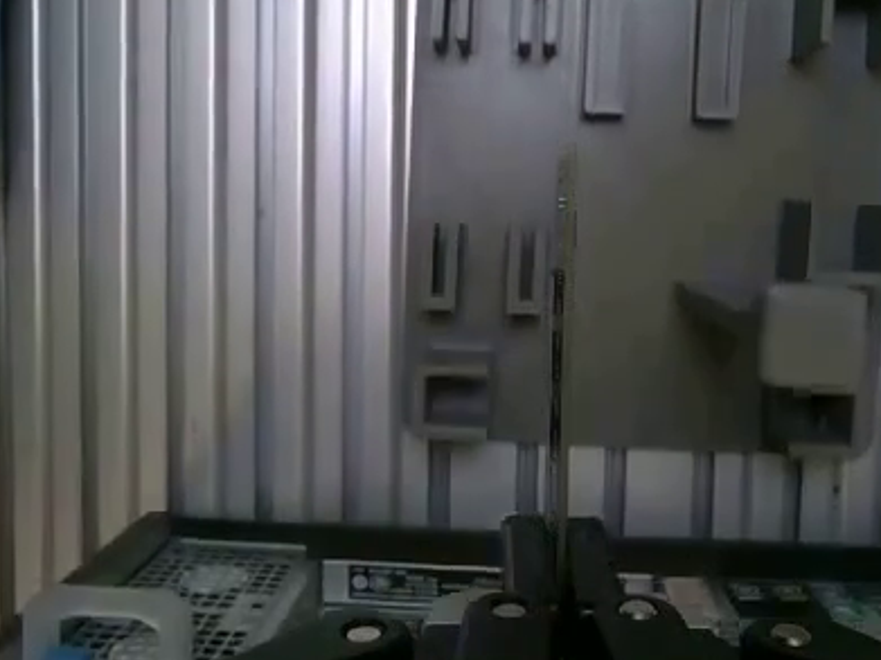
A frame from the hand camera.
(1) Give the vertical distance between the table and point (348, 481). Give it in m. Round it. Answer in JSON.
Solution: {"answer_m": 0.00}
